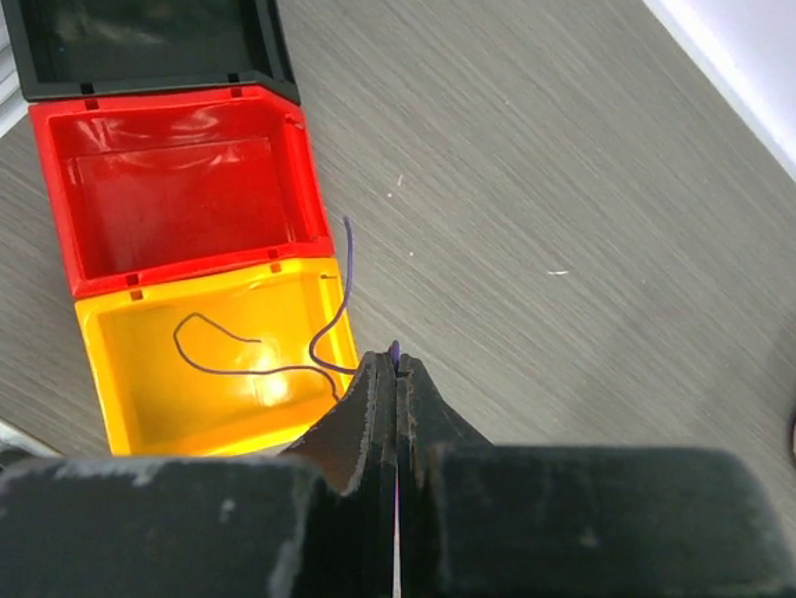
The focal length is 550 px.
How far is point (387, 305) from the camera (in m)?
0.479
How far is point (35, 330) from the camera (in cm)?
38.2
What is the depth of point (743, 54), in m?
0.632
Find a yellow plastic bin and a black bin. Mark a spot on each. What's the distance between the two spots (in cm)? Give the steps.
Yellow plastic bin: pixel (248, 319), depth ≈ 43.2 cm
Black bin: pixel (97, 32), depth ≈ 40.8 cm
Difference in the image plane ≈ 24.4 cm
Depth difference = 43.2 - 40.8 = 2.4 cm
Total distance = √(difference in the image plane² + depth difference²) = √(24.4² + 2.4²) = 24.5 cm
